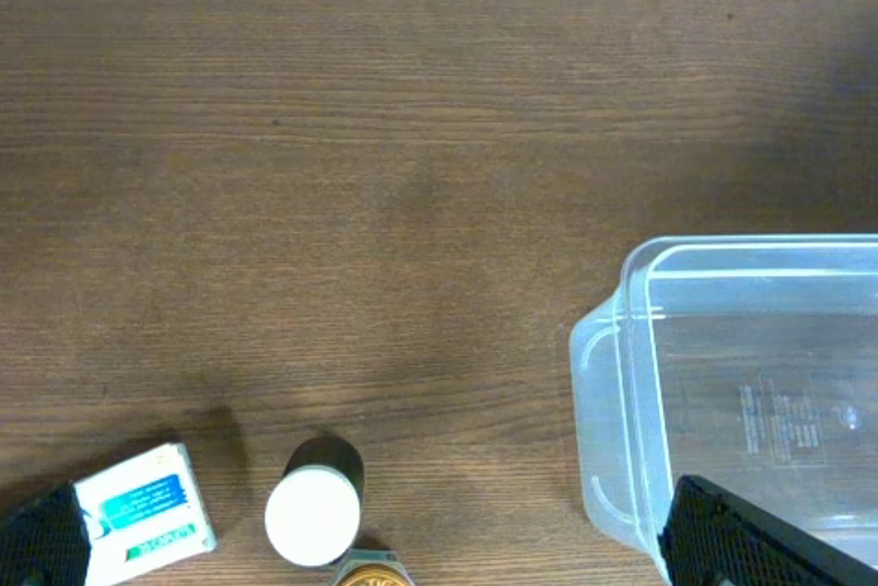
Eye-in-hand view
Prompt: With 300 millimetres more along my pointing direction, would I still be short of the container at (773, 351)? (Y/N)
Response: N.

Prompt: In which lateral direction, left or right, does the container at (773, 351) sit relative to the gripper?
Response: right

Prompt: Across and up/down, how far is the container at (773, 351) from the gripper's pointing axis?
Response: 214 millimetres to the right and 96 millimetres down.

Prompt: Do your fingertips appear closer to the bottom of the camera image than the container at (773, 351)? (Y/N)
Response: Y.

